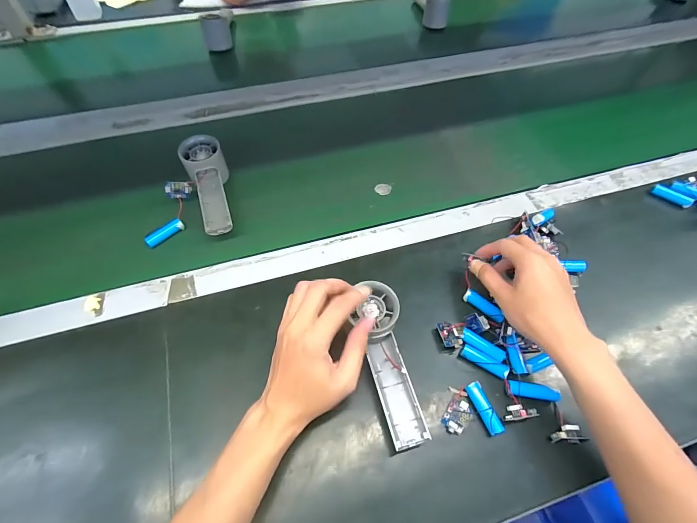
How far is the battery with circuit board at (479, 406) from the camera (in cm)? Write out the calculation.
Endpoints: (442, 423), (503, 423)
Physical size ≈ 6.1 cm
Size in the image = 503 − 442 = 61 px
Focal length ≈ 340 px
Distance from the camera = focal length × physical size / size in the image = 340 × 6.1 / 61 = 34.0 cm
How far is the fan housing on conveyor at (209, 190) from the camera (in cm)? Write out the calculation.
Endpoints: (194, 135), (228, 232)
Physical size ≈ 14.5 cm
Size in the image = √((228 − 194)² + (232 − 135)²) = 103 px
Distance from the camera = focal length × physical size / size in the image = 340 × 14.5 / 103 = 47.9 cm
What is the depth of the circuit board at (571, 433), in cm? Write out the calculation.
Endpoints: (549, 437), (588, 438)
Physical size ≈ 3.9 cm
Size in the image = √((588 − 549)² + (438 − 437)²) = 39 px
Distance from the camera = focal length × physical size / size in the image = 340 × 3.9 / 39 = 34.0 cm
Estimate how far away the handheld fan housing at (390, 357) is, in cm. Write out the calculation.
Endpoints: (366, 280), (406, 450)
Physical size ≈ 17.6 cm
Size in the image = √((406 − 366)² + (450 − 280)²) = 175 px
Distance from the camera = focal length × physical size / size in the image = 340 × 17.6 / 175 = 34.2 cm
